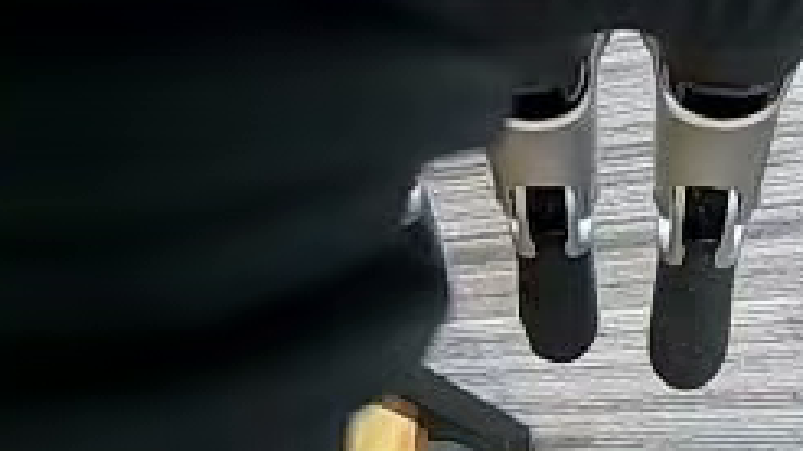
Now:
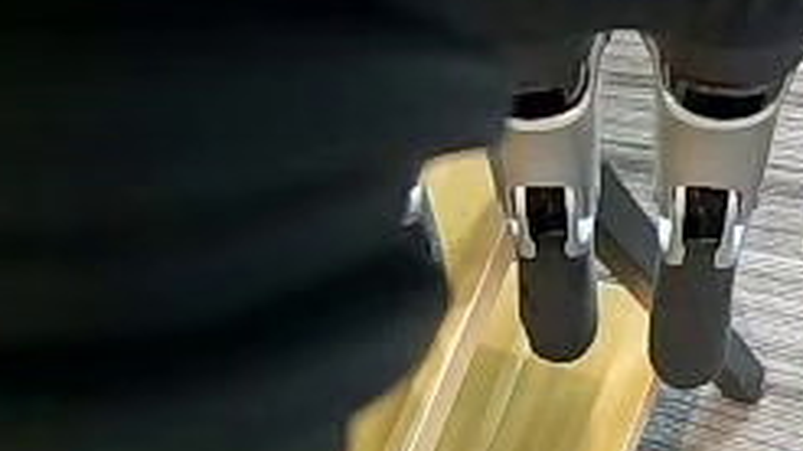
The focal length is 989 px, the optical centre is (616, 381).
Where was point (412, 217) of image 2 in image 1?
on the gripper
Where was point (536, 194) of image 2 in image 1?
on the gripper
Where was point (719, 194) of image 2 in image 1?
on the gripper
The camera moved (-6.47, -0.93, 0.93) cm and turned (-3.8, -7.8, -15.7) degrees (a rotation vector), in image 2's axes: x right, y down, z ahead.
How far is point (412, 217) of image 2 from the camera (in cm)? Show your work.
Match in image 1: it moves with the camera, so can't triangulate
Depth by eye ≈ 6.3 cm
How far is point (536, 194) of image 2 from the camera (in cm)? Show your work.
Match in image 1: it moves with the camera, so can't triangulate
Depth by eye ≈ 13.9 cm
